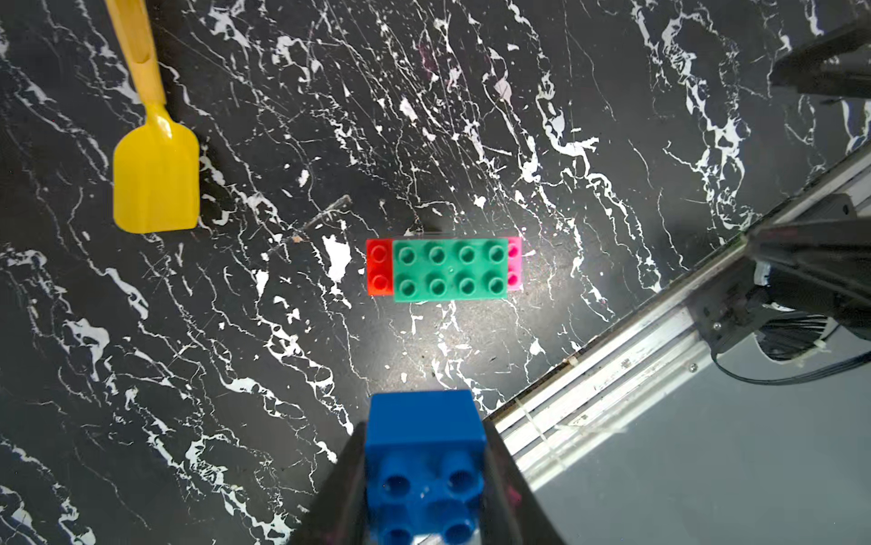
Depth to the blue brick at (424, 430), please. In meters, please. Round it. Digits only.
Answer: 0.08
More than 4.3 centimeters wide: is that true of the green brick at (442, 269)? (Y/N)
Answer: N
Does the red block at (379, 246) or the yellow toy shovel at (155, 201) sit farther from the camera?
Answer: yellow toy shovel
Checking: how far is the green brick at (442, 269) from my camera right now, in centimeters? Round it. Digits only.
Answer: 16
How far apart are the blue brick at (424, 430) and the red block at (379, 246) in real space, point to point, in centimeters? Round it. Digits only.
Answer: 11
